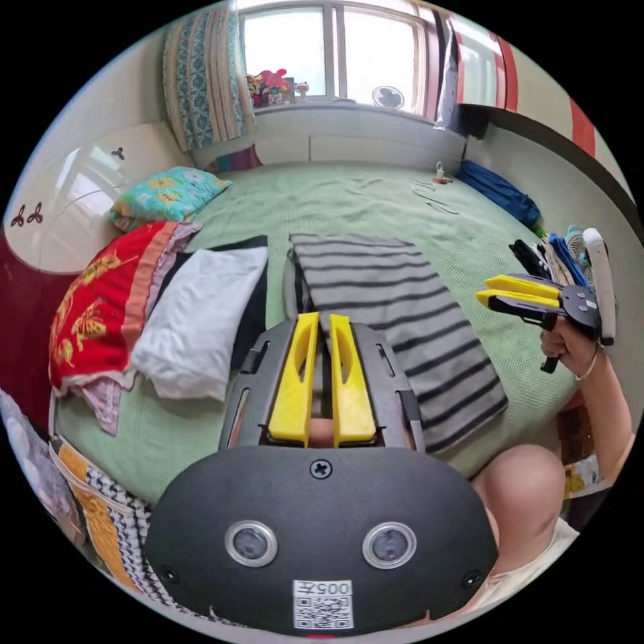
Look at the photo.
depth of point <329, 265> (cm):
37
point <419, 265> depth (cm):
41
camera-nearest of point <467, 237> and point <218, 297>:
point <218, 297>
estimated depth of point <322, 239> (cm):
41
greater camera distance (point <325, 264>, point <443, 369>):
point <325, 264>
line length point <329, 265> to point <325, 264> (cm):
1
